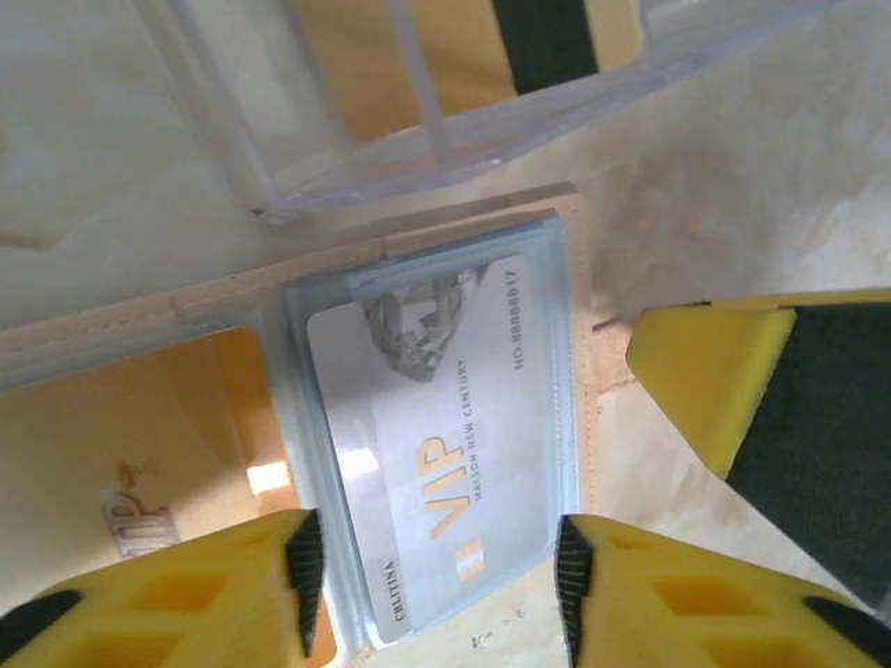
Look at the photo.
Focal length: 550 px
What horizontal-and-vertical displacement aligns the gripper with the card holder at (248, 316)? Reply in plain English.
Answer: Needs 3.8 centimeters to the left and 2.9 centimeters up to point at the card holder at (248, 316).
How far in front of the tool tip does the card holder at (248, 316) sit along the tool axis, ignoring sideways offset? Tell me briefly.
Answer: Around 2.9 centimeters to go.
